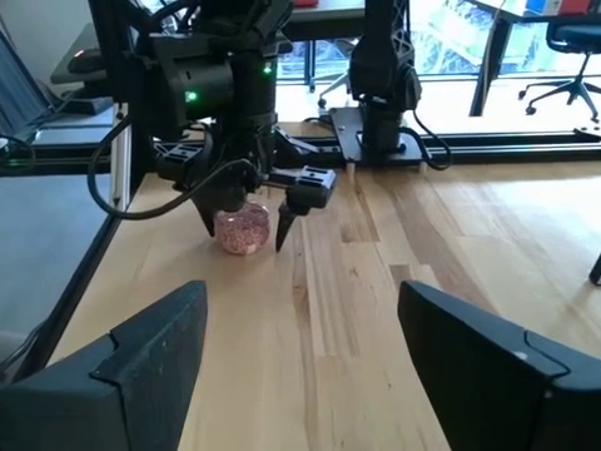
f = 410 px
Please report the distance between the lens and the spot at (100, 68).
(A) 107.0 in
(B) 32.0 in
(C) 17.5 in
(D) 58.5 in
B

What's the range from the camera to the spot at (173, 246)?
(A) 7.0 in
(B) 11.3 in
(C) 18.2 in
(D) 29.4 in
C

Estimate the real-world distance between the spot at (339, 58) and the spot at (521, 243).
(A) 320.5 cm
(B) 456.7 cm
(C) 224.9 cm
A

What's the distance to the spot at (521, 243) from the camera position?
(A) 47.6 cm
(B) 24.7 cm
A

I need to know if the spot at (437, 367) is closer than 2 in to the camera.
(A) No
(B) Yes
A

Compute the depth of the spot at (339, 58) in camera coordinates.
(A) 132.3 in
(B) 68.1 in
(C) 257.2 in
A

